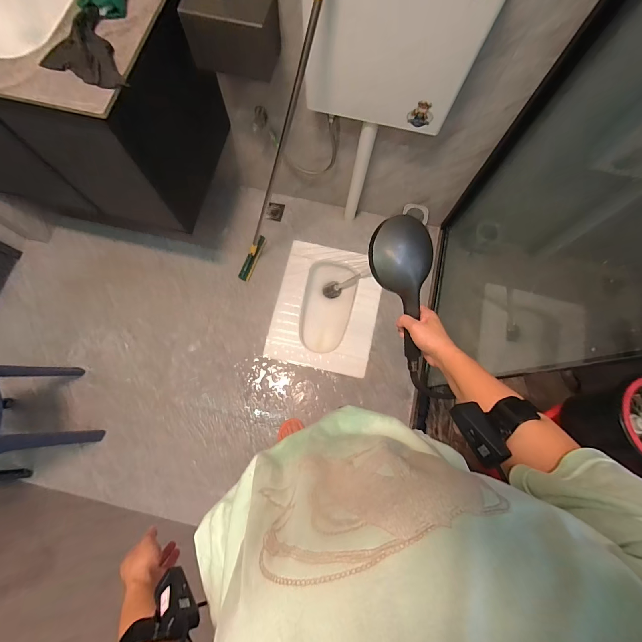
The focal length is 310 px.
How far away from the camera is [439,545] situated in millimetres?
179

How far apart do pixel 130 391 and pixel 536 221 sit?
5.658ft

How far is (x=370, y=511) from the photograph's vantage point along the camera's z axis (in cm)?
22.0

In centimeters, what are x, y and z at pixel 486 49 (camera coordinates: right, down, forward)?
(39.9, -65.5, 75.7)

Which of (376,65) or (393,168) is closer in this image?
(376,65)

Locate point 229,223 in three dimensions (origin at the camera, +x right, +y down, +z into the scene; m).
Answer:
(-0.428, -0.456, 1.471)

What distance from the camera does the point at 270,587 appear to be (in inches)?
7.37

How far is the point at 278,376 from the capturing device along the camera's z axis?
1290 millimetres

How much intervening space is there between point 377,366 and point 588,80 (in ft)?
3.347

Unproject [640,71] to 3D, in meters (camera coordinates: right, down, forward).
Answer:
(0.626, -0.490, 0.615)

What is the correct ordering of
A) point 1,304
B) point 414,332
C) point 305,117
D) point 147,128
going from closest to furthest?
1. point 414,332
2. point 147,128
3. point 305,117
4. point 1,304

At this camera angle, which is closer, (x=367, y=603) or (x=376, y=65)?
(x=367, y=603)

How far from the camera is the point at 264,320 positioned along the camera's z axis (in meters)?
1.350

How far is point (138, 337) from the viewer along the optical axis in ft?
4.284

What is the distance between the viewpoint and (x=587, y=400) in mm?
872

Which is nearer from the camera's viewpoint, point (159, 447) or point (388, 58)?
point (388, 58)

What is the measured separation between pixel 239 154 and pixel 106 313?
2.903ft

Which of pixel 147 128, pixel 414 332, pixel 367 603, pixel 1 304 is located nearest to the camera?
pixel 367 603

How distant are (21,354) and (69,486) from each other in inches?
22.49

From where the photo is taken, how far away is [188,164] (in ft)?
2.994

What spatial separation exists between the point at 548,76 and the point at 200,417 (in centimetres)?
151.3

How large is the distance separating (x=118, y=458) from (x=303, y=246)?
1.142 meters

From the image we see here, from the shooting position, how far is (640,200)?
38.37 inches
